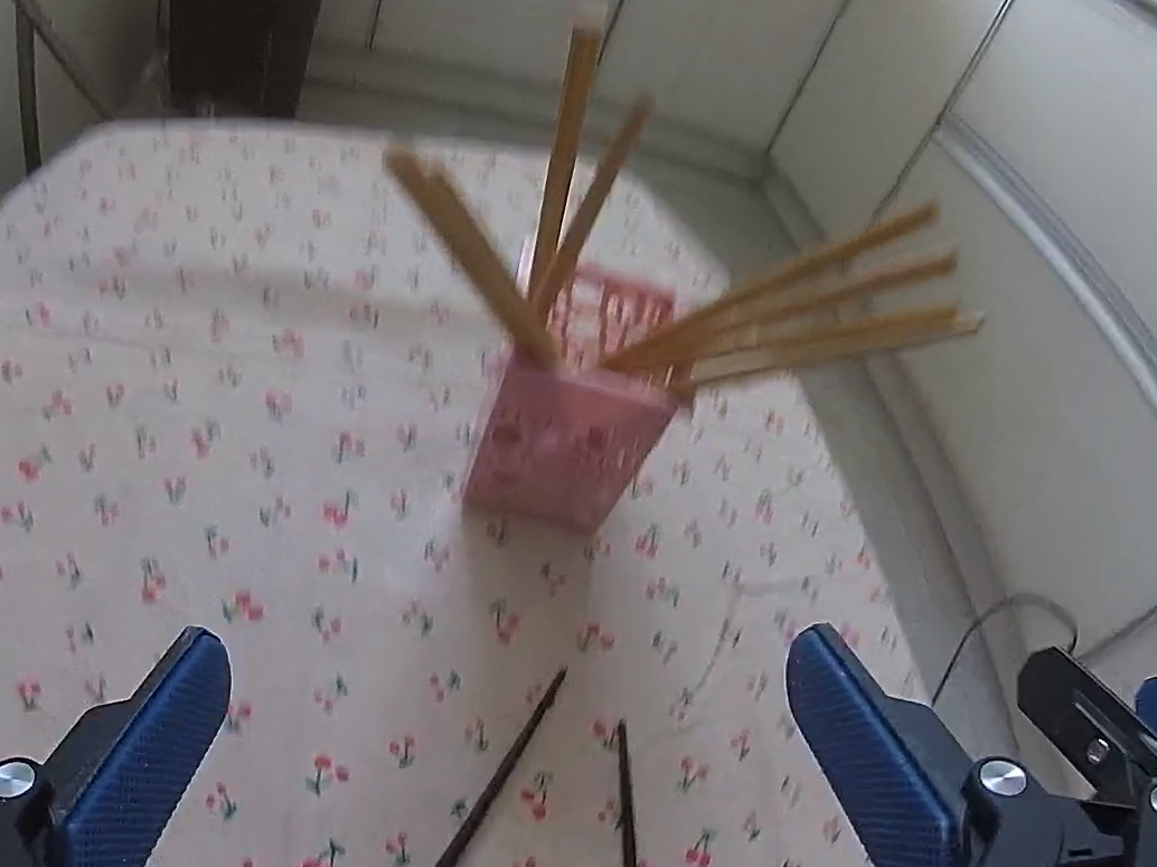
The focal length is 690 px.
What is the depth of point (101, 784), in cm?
6.5
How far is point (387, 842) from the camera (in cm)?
22.0
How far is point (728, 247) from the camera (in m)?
1.13
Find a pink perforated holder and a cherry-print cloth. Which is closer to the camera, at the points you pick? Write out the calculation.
Pink perforated holder: at (565, 437), depth: about 28.0 cm
Cherry-print cloth: at (191, 383), depth: about 32.3 cm
Comparison: 28.0 < 32.3
Closer: pink perforated holder
